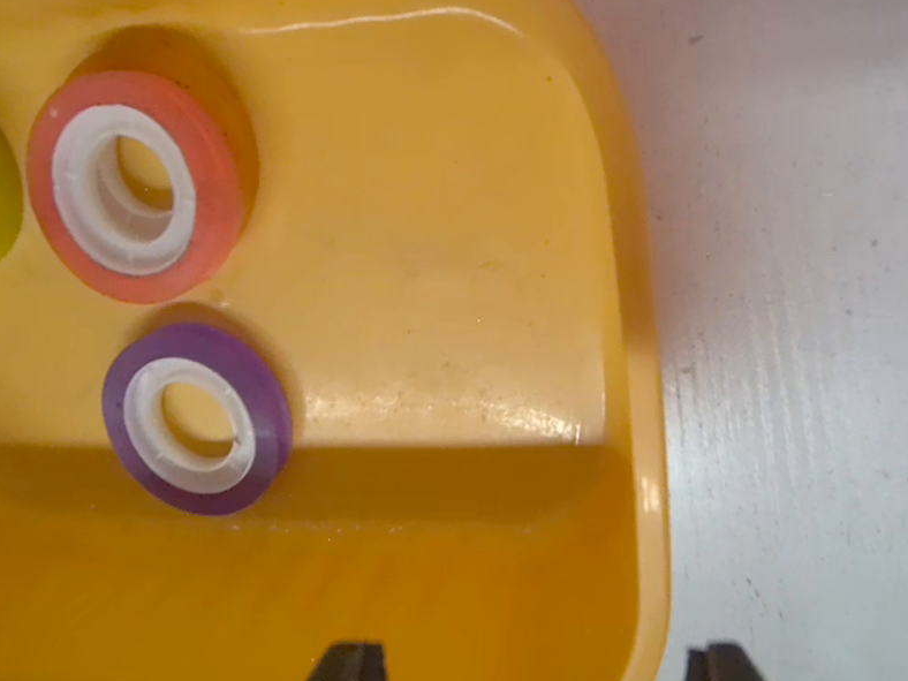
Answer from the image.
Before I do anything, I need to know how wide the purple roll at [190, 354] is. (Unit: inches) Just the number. 2.1
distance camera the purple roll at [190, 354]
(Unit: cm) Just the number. 21.3
